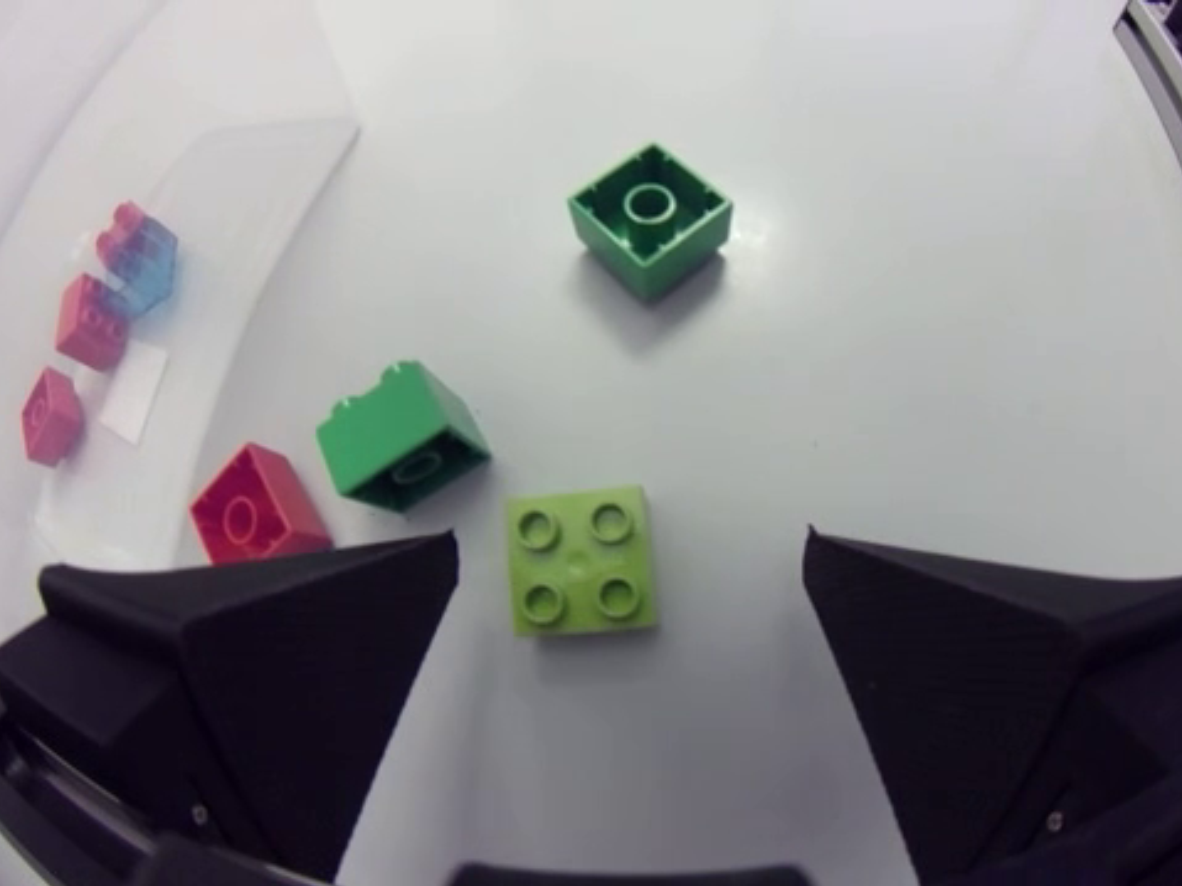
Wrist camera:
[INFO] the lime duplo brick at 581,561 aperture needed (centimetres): 3.1
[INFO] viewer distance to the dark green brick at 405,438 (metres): 0.116
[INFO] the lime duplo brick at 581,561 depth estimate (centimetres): 11.7
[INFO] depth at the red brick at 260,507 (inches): 5.0
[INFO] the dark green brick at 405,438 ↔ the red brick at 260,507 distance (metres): 0.056
